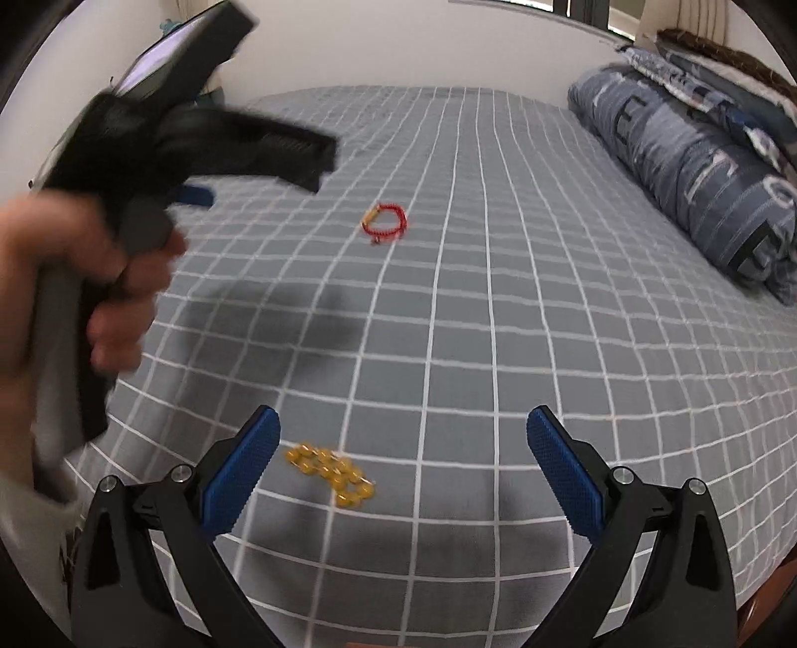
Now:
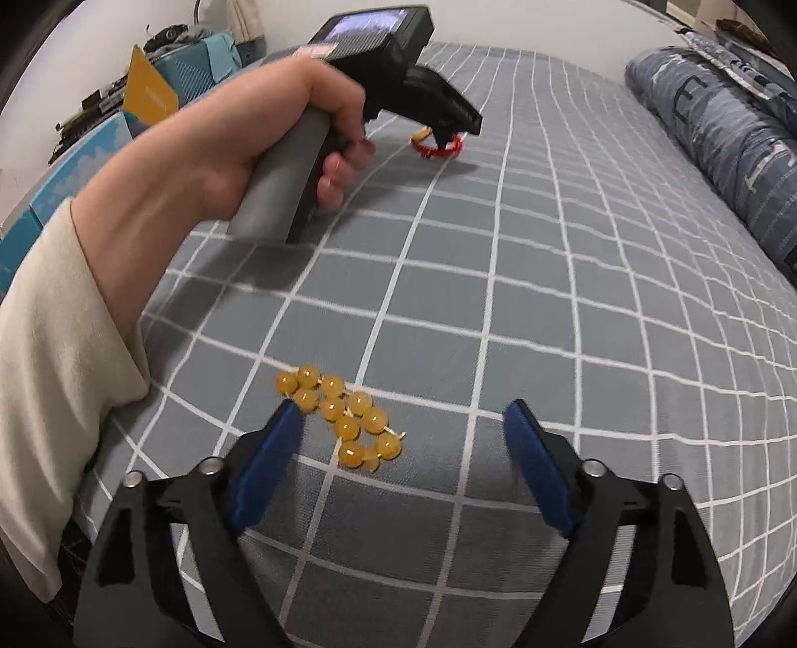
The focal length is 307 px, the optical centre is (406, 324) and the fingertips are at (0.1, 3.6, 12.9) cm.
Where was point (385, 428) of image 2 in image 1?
[362, 479]
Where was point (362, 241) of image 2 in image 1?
[327, 339]
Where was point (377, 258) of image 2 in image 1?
[344, 354]
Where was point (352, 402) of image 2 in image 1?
[339, 464]
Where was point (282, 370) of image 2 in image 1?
[287, 446]
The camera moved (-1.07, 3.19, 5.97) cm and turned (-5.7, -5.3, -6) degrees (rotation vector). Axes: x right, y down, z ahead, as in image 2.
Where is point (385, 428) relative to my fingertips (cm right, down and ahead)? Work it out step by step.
Match in image 1: (362, 479)
Lens distortion: too large to triangulate
Depth by eye ≈ 11.4 cm
Right of the camera = (x − centre x) × depth / focal length = (385 − 406) × 11.4 / 307 = -0.8 cm
Down from the camera = (y − centre y) × depth / focal length = (428 − 324) × 11.4 / 307 = 3.9 cm
Offset = (right, down, depth) − fingertips = (-0.8, 3.9, 11.4) − (0.1, 3.6, 12.9) = (-0.9, 0.3, -1.5) cm
Between the fingers? yes
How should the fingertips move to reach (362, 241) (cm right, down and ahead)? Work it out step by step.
Match in image 1: (327, 339)
Lens distortion: small
Corrected for the turn = (327, 339) rotated by (5.7, 5.3, 6) degrees = (357, 302)
Disparity in y = 302 − 241 = 61 px
Pixels from centre = 302 − 324 = -22 px
Depth = (focal length × move down − pixels from centre × move ahead) / disparity = (307 × 3.19 − (-22) × 5.97) / 61 = (979.33 − (-131.34)) / 61 = 1110.67 / 61 = 18.2 cm
Right of the camera ≈ -2.7 cm
Down from the camera ≈ -5.1 cm
Offset = (right, down, depth) − fingertips = (-2.7, -5.1, 18.2) − (0.1, 3.6, 12.9) = (-2.8, -8.7, 5.3) cm
Between the fingers? no
